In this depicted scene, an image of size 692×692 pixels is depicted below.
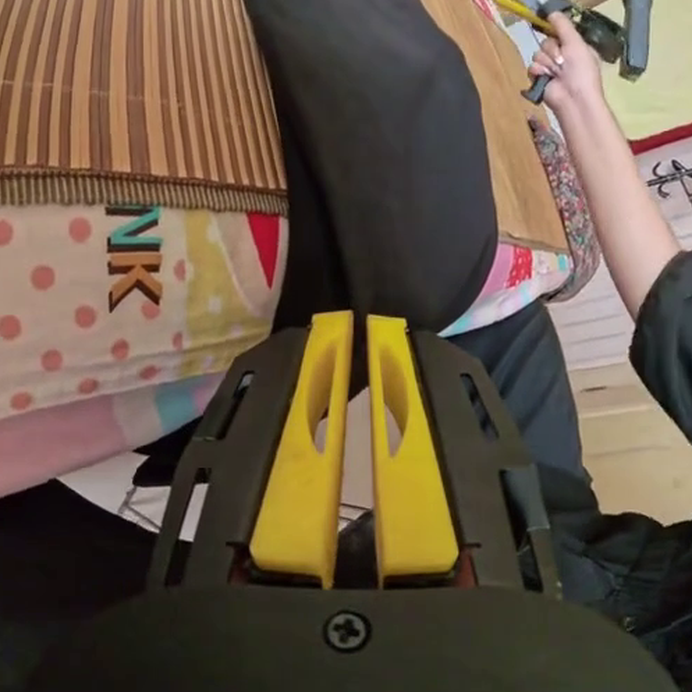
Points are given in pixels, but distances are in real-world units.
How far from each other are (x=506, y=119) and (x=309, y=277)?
86.8 cm

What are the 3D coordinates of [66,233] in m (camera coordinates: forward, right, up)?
(0.147, -0.127, 0.049)

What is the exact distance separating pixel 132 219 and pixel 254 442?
14.8 centimetres

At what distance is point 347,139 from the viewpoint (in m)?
0.24

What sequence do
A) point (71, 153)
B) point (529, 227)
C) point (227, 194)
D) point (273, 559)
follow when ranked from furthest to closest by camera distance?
point (529, 227)
point (227, 194)
point (71, 153)
point (273, 559)

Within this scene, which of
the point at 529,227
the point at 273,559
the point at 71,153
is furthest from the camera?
the point at 529,227

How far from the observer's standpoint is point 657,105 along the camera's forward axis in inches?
66.32

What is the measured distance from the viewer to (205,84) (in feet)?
0.68

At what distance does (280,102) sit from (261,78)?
2.6 cm

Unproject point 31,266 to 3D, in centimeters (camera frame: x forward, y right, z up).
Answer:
(13.8, -13.9, 3.3)

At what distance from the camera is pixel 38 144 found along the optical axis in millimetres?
133

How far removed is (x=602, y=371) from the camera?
2584 mm

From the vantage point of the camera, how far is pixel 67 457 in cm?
18.9

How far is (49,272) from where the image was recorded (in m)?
0.14

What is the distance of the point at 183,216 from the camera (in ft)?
0.63

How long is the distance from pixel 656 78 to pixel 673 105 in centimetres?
20.0

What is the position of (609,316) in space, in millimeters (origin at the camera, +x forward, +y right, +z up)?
(2510, 1950, 200)

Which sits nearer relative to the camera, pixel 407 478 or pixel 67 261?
pixel 407 478

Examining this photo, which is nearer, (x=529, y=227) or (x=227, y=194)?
(x=227, y=194)

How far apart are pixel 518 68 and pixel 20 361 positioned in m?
1.64

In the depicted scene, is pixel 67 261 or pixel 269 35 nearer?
pixel 67 261

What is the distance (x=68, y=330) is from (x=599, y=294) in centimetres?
309.6

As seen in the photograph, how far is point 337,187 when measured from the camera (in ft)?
0.80
